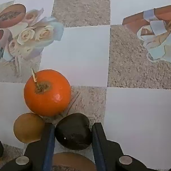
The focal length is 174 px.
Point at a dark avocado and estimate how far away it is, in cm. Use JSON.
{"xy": [73, 133], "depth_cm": 11.3}
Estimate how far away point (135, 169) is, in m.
0.070
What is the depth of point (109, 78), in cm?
13.9
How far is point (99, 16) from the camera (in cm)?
16.0
